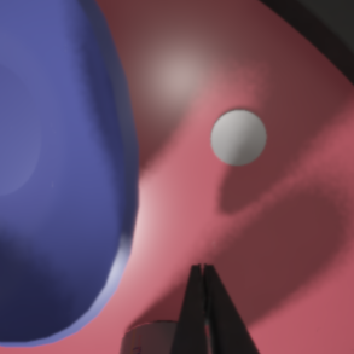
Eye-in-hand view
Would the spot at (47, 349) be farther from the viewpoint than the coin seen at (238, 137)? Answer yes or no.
Yes.

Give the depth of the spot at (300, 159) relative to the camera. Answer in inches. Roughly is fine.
~4 in.

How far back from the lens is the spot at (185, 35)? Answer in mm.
~93 mm.

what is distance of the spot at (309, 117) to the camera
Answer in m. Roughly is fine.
~0.10 m.

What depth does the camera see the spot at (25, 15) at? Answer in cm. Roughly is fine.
~7 cm.

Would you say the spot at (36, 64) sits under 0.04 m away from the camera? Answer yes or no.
No.

